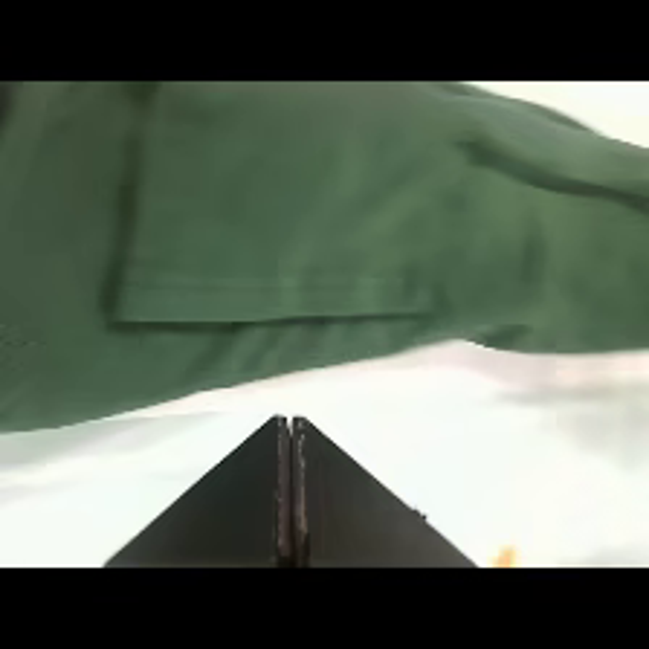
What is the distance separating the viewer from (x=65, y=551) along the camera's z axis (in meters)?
0.28

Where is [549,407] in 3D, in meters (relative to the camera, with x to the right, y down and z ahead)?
(0.175, 0.051, 0.493)

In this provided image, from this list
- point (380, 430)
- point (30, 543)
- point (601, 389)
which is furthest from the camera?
point (601, 389)

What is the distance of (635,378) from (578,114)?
22.4cm

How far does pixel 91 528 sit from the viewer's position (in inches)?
11.34

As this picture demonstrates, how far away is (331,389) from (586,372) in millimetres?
251

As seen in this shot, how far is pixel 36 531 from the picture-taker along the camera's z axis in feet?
0.90

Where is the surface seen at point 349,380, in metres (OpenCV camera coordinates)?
(0.025, 0.024, 0.369)

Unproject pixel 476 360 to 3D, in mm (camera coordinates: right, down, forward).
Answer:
(109, 16, 436)

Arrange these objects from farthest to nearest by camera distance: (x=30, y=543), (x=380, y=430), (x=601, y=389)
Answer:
(x=601, y=389) → (x=380, y=430) → (x=30, y=543)

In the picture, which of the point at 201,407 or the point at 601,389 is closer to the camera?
the point at 201,407

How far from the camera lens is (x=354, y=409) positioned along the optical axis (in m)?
0.37

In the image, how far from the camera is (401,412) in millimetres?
398

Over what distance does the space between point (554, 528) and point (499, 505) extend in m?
0.07

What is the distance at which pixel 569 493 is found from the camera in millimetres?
520

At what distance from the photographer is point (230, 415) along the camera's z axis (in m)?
0.33

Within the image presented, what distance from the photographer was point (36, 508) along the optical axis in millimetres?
273

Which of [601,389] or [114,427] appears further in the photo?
[601,389]

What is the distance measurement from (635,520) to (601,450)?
0.10m

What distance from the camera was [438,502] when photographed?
1.400ft

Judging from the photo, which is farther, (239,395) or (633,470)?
(633,470)

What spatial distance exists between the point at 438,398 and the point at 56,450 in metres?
0.23

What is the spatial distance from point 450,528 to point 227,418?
189mm
